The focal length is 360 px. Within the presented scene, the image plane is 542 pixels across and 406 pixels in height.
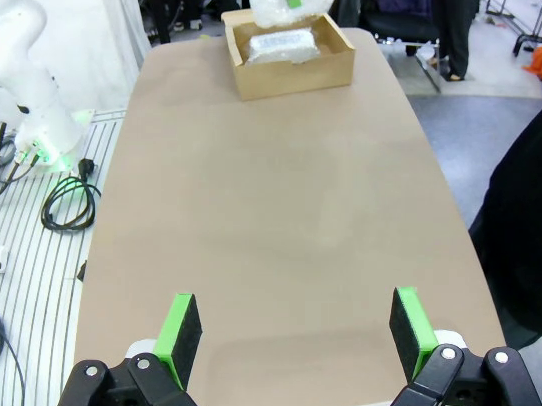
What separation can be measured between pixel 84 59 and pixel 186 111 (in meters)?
1.42

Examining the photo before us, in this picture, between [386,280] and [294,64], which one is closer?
[386,280]

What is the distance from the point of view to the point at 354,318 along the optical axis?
44.8 cm

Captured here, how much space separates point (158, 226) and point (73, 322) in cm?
27.3

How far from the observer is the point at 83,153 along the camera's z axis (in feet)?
2.79

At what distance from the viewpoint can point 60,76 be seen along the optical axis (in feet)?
5.70

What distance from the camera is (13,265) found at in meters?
0.67

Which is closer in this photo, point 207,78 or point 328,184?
point 328,184

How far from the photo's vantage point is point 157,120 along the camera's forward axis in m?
0.70

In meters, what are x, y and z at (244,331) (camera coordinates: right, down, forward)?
(-0.035, 0.165, 0.448)

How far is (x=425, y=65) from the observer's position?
7.494ft

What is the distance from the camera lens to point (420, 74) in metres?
2.26

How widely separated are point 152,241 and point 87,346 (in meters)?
0.19

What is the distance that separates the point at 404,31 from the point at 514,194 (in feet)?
5.55

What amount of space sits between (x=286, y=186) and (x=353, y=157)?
0.13m

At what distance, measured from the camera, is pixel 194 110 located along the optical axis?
0.71 metres

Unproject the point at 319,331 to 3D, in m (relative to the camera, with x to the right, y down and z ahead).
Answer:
(0.060, 0.164, 0.442)

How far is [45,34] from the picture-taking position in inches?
59.85

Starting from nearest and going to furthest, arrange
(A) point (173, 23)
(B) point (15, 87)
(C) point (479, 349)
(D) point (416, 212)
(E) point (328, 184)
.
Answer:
(C) point (479, 349) → (D) point (416, 212) → (E) point (328, 184) → (B) point (15, 87) → (A) point (173, 23)

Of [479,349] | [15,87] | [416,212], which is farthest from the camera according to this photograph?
[15,87]

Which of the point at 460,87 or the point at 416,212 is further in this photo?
the point at 460,87

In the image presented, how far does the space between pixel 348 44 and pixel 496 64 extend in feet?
8.12

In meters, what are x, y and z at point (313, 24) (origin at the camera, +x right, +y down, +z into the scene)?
(0.098, -0.426, 0.796)
